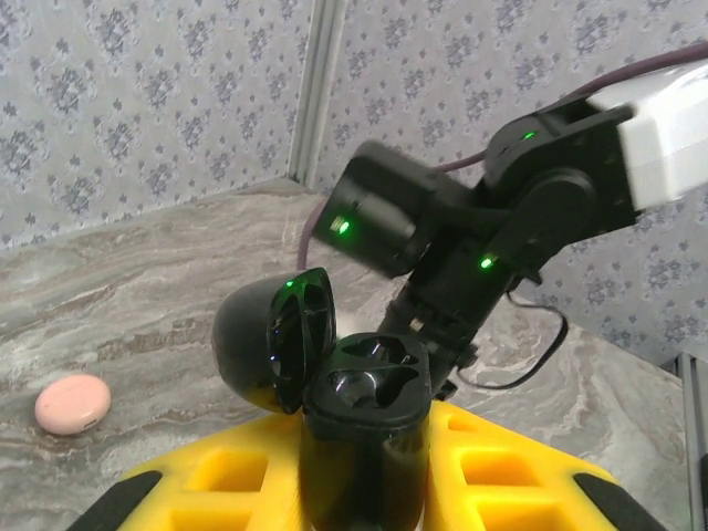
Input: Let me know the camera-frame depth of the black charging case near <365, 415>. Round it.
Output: around 6 cm
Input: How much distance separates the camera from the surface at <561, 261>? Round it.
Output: around 69 cm
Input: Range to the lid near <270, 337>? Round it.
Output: around 6 cm
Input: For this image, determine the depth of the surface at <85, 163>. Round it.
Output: around 54 cm
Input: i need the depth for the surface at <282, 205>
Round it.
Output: around 74 cm
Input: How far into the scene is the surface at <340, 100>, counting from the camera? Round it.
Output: around 81 cm
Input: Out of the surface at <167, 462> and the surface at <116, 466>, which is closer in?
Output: the surface at <167, 462>
